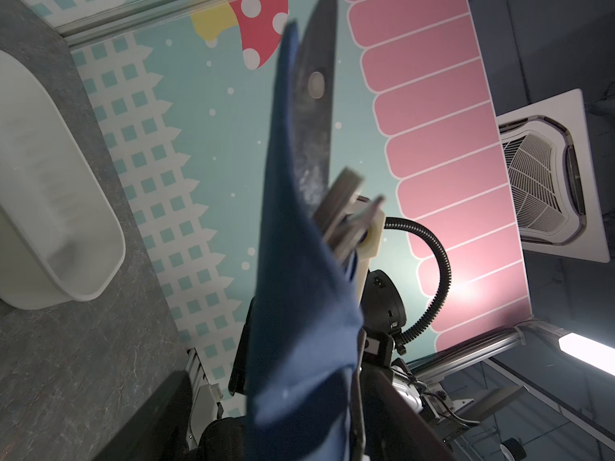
How far off is the white tub at pixel (9, 166) from the fingertips in each gripper direction? -> 310 millimeters to the left, 10 millimeters up and 259 millimeters forward
